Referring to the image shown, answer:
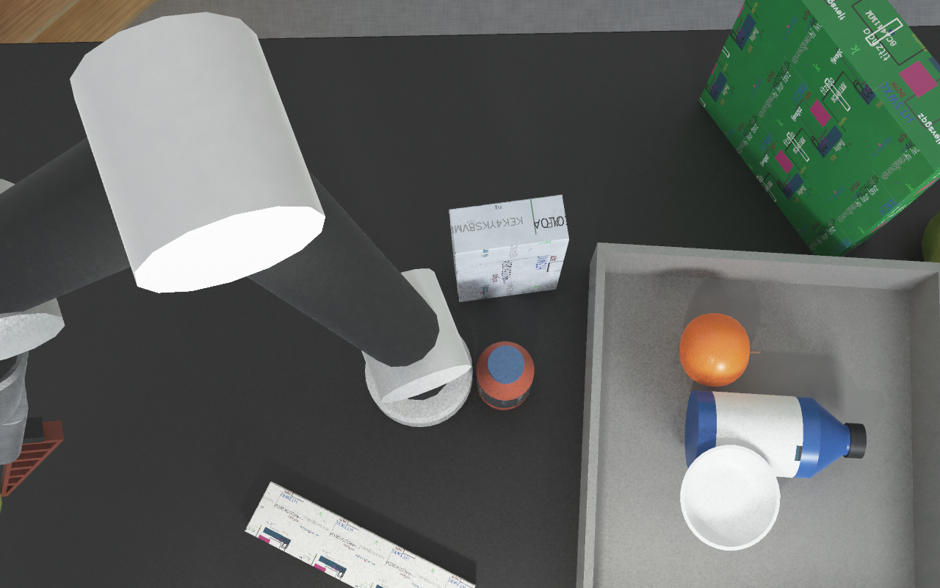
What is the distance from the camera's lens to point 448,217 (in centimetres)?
110.1

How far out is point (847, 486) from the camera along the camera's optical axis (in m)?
1.038

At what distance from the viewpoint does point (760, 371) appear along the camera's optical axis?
3.483 feet

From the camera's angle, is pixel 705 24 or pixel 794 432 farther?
pixel 705 24

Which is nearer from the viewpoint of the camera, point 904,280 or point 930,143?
point 930,143

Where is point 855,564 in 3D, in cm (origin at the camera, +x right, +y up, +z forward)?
(33.6, -23.5, 102.3)

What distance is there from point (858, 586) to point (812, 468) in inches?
4.78

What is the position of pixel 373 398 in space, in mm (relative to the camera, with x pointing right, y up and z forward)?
(-85, -92, 1032)

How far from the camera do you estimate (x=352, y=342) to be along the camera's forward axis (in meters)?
0.727

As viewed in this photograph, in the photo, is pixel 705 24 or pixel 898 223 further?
pixel 705 24

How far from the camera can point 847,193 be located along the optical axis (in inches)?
37.72

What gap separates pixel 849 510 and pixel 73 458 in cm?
69.1

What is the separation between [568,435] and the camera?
1.054m

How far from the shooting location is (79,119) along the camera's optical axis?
1.127 m

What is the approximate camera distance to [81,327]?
3.546 ft

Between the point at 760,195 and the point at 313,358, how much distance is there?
0.443 m

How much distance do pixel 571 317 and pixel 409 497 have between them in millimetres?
219

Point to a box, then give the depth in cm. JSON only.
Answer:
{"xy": [341, 545], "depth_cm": 100.0}
